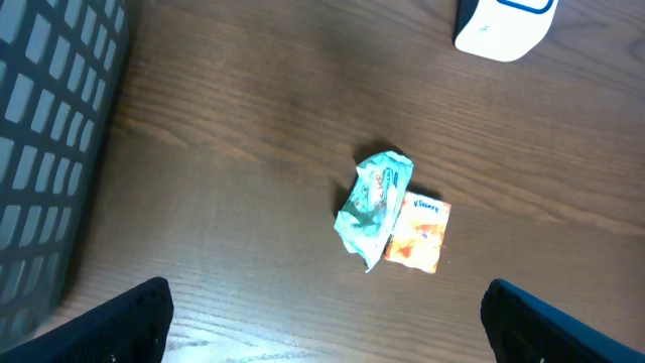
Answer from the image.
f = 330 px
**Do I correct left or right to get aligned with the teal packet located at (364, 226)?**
Right, I think.

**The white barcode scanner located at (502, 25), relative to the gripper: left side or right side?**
Pretty sure it's right.

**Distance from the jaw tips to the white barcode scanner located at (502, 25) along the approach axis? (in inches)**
I'd say 12.8 in.

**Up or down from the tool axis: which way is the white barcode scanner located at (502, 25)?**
It's up in the gripper's frame.

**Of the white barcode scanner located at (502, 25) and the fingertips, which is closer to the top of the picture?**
The white barcode scanner located at (502, 25) is closer to the top edge than the fingertips.

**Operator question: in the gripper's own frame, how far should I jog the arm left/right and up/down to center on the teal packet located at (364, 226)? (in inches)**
It's 1.5 in right and 4.1 in down.

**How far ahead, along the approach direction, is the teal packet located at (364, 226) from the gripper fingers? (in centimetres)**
That'd be 19.3 cm.

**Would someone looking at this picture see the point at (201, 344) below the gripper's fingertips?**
Yes.

